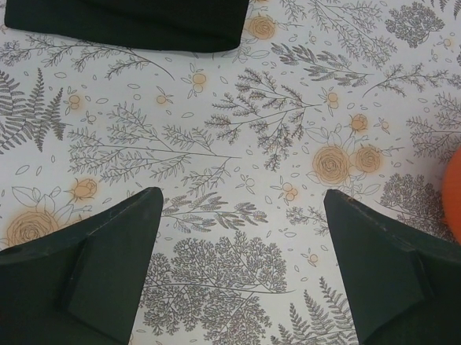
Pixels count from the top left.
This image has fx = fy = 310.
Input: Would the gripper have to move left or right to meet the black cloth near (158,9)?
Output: left
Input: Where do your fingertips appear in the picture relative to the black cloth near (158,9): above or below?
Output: below
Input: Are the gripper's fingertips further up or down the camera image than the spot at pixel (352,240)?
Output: up
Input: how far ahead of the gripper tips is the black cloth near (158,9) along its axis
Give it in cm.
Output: 21.1
